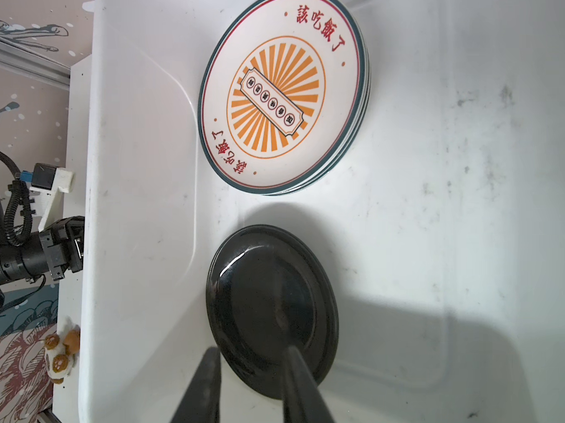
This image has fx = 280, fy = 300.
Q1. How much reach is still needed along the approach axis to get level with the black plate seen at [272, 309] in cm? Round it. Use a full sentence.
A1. The axial distance from the jaws to the black plate seen at [272, 309] is 14 cm.

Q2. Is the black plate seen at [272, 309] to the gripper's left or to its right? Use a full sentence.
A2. To grasp the black plate seen at [272, 309], the jaws have to slide right.

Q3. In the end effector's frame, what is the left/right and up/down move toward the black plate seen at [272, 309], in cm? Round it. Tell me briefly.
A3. The gripper should go 2 cm right and 13 cm down.

